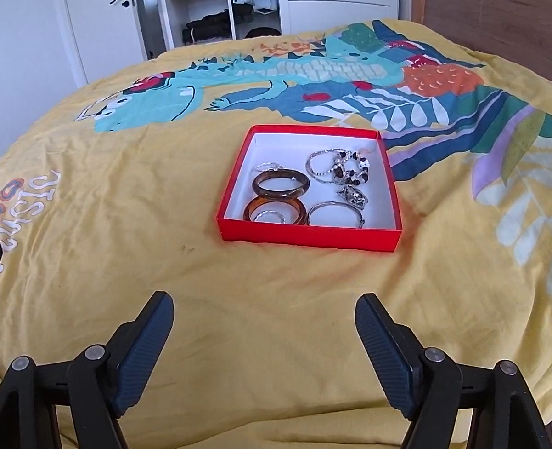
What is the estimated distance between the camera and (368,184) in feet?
1.223

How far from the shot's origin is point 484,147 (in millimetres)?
397

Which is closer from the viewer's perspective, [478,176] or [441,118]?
[478,176]

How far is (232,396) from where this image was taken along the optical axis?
7.99 inches

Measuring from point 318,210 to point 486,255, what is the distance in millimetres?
222

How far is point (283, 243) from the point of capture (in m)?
0.311

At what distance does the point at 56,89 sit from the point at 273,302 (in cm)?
252.4

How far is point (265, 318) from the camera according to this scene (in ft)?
0.824

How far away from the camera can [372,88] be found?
60.9 centimetres

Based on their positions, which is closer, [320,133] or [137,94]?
[320,133]

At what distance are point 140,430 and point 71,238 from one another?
0.960 feet

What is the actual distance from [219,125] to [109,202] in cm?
25.3

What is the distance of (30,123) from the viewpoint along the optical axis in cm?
138.0

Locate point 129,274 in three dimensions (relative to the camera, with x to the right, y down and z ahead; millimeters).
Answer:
(-169, 58, 294)

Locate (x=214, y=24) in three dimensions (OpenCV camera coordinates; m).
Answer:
(-0.365, -1.230, 1.400)

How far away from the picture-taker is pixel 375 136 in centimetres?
41.1

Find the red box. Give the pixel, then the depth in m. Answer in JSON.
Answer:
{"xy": [306, 236], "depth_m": 0.299}

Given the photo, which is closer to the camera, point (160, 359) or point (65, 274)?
point (160, 359)
